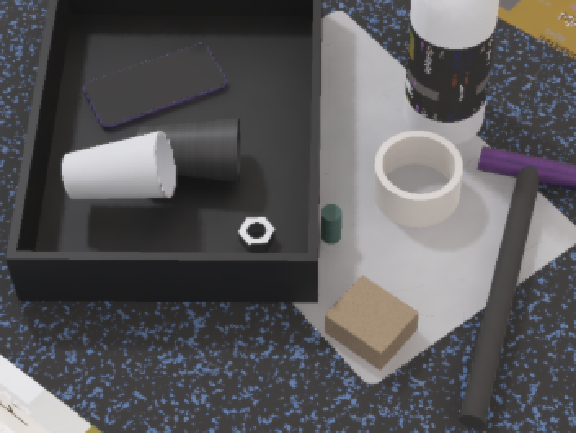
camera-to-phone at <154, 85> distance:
162 centimeters
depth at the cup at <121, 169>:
145 centimeters
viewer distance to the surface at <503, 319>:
142 centimeters
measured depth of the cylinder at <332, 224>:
147 centimeters
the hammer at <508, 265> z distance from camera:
145 centimeters
